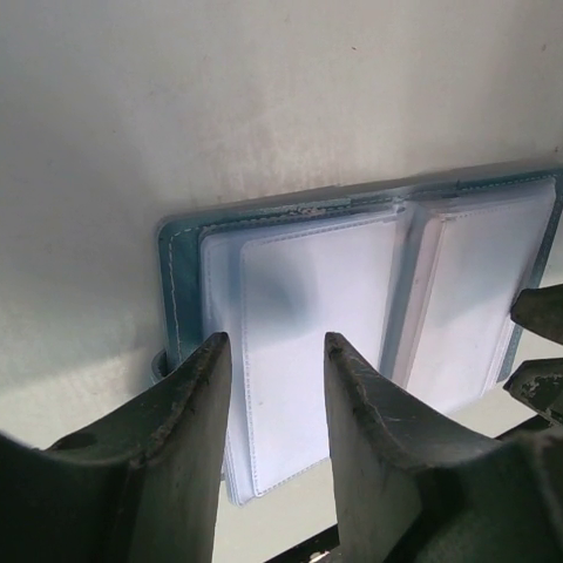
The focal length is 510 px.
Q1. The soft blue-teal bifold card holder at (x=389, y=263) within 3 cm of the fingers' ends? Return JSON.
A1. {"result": false}

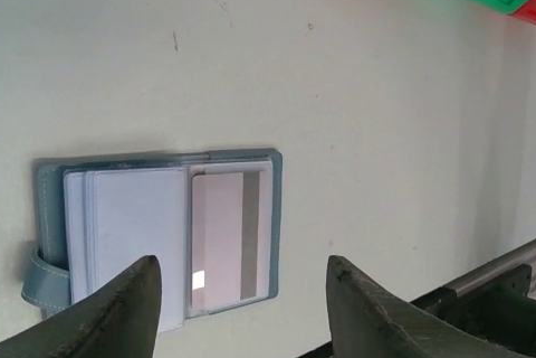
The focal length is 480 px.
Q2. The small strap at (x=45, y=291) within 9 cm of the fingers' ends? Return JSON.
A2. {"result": false}

